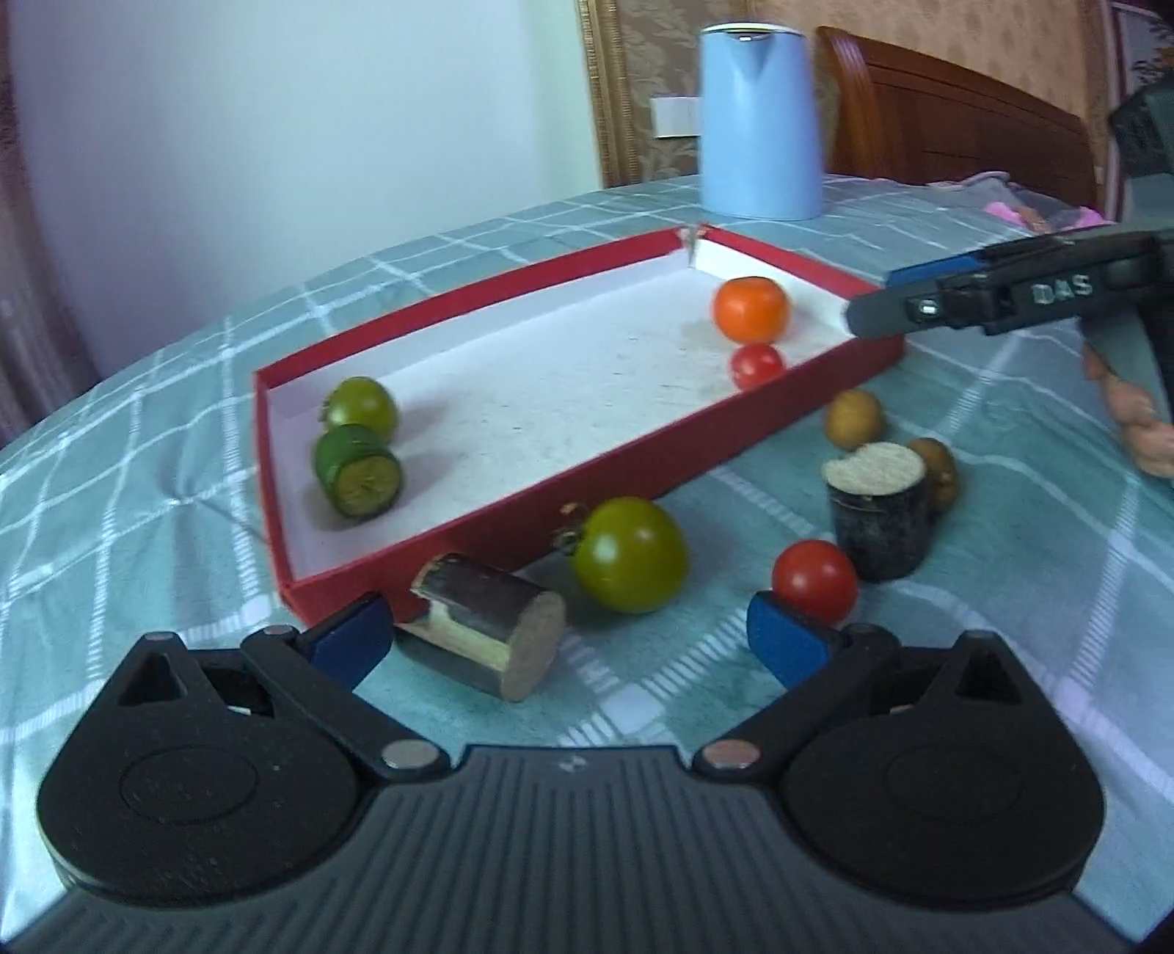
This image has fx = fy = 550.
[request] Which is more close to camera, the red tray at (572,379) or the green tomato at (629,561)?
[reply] The green tomato
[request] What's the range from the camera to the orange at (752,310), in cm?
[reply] Roughly 27.1 cm
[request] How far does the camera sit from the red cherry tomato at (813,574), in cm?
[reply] Roughly 13.4 cm
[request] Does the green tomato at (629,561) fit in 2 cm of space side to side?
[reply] Nope
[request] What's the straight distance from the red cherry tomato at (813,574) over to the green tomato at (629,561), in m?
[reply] Roughly 0.050 m
